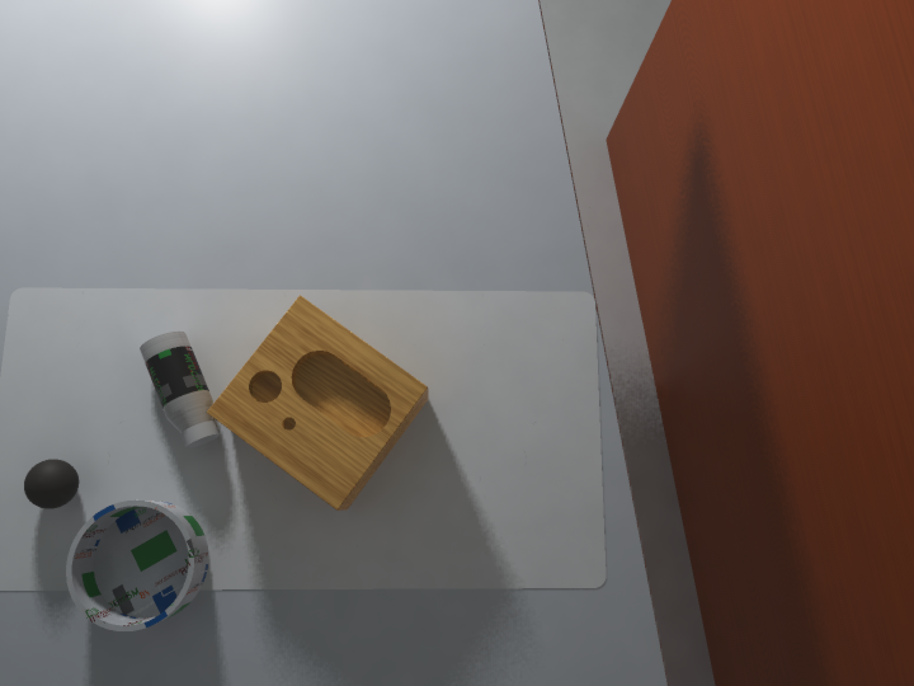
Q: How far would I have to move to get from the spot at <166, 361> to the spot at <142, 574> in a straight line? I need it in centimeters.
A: 18.9 centimeters
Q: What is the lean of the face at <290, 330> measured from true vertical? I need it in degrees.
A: 90°
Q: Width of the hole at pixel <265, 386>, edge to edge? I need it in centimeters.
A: 2.7 centimeters
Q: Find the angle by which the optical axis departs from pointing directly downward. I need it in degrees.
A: 12°
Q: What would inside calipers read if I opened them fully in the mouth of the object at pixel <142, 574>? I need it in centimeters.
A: 9.6 centimeters
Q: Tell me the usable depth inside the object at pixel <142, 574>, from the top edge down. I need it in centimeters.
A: 4.1 centimeters
